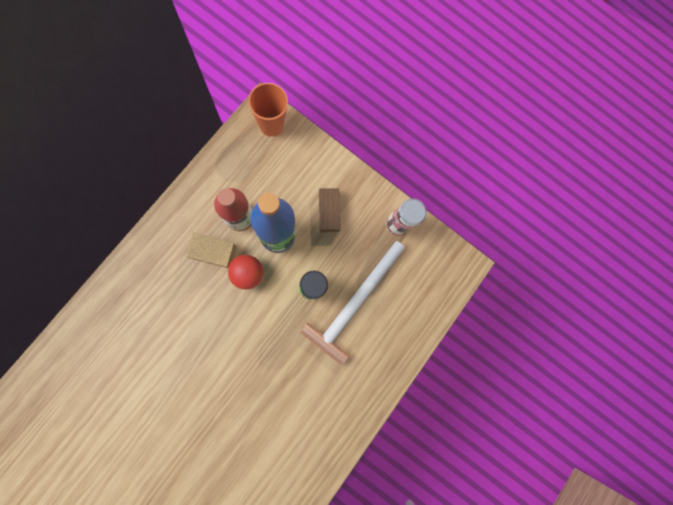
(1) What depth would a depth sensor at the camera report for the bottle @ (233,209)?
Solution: 75.0 cm.
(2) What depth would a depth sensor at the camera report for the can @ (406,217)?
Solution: 79.3 cm.
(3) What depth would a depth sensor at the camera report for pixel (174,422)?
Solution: 83.5 cm.
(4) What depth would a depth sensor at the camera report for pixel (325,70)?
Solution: 162.7 cm.
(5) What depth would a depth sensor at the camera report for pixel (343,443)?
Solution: 86.1 cm.
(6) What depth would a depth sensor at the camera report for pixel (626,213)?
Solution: 167.8 cm.
